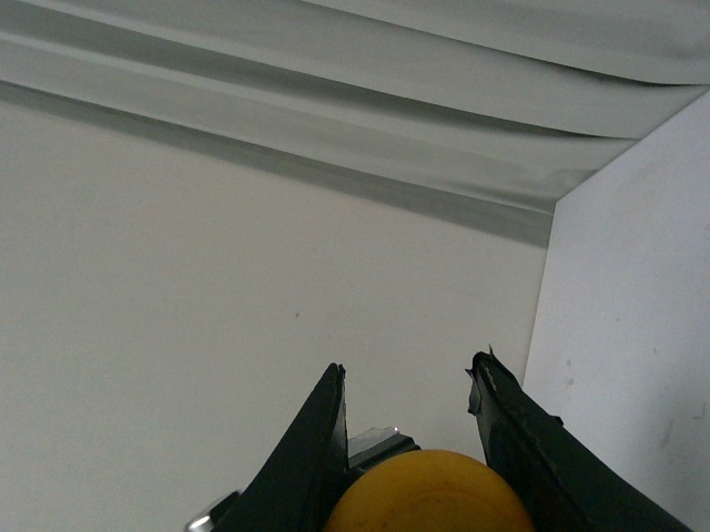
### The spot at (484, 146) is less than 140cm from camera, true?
yes

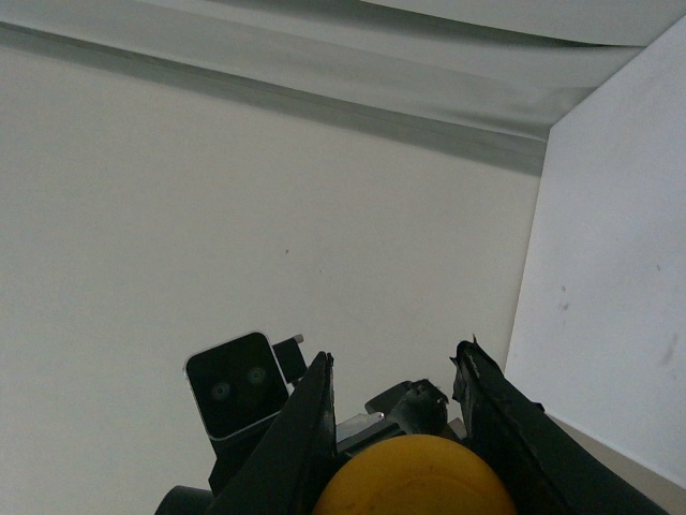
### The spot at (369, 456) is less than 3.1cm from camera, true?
no

